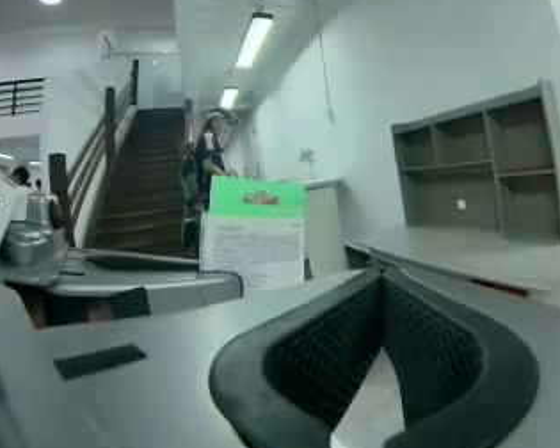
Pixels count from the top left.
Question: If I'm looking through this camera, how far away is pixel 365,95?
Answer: Around 1.6 meters

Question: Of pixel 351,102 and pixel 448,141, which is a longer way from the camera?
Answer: Pixel 351,102

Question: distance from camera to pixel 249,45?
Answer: Around 2.4 meters

